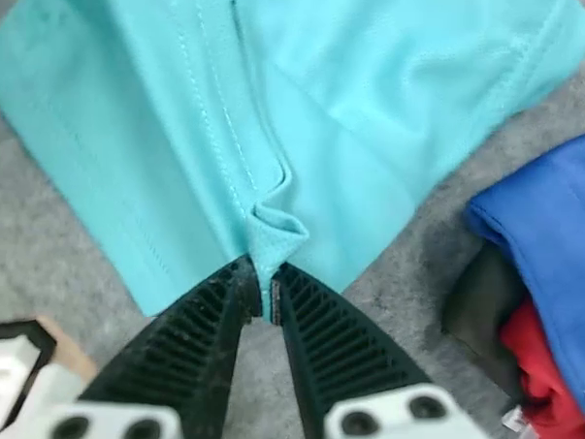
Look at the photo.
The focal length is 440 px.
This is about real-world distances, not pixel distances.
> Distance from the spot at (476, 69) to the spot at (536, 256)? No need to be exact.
About 0.07 m.
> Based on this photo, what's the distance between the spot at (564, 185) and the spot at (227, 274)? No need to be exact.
About 0.14 m.
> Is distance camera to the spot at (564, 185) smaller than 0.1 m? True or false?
False.
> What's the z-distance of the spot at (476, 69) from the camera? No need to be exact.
About 0.17 m.
